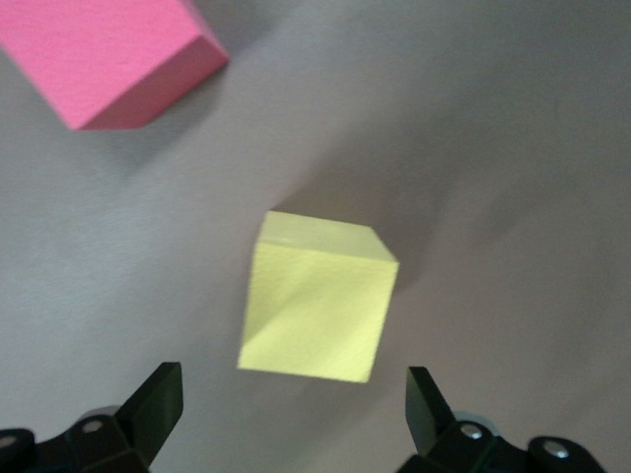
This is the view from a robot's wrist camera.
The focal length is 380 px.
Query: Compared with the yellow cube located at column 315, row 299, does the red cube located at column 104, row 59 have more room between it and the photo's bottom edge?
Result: yes
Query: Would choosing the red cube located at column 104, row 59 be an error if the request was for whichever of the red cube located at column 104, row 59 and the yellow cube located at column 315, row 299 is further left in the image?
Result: no
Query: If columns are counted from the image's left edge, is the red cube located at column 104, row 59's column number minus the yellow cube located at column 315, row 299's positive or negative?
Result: negative
